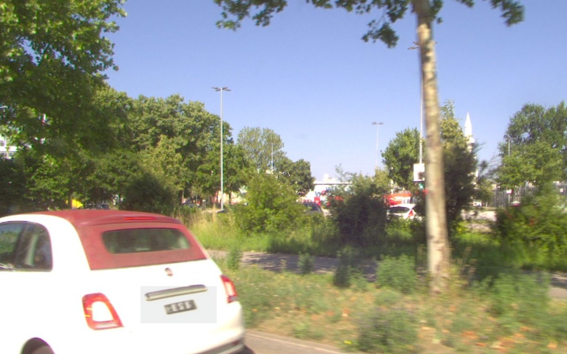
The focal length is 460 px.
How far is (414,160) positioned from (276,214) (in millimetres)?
20555

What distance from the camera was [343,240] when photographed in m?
15.3

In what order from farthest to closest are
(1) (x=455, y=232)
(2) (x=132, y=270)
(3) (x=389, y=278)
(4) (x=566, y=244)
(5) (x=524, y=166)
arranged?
(5) (x=524, y=166) → (1) (x=455, y=232) → (4) (x=566, y=244) → (3) (x=389, y=278) → (2) (x=132, y=270)

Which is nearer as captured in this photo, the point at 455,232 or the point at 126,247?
the point at 126,247

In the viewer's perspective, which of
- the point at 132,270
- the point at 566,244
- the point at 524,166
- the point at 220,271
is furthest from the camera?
the point at 524,166

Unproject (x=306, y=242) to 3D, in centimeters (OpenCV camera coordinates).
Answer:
(79, 206, 1489)

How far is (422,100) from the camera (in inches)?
231

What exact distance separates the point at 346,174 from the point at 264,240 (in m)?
3.66

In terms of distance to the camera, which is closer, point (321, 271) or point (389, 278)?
point (389, 278)

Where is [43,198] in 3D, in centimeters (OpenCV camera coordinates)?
(-1528, 143, 3168)

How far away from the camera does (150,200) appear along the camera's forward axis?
23527mm

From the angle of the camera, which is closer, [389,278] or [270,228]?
[389,278]

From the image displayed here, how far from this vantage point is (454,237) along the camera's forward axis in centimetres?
1311

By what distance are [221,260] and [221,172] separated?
46.7m

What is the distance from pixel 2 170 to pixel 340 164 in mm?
24432

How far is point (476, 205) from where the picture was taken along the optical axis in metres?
13.4

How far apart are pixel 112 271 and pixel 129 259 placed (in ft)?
0.41

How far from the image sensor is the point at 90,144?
18122 mm

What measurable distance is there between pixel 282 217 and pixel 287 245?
145 centimetres

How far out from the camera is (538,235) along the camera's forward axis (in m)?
11.1

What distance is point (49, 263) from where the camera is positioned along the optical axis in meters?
3.36

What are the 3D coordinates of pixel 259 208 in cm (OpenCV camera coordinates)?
(-89, 120, 1800)

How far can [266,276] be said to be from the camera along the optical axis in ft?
30.0
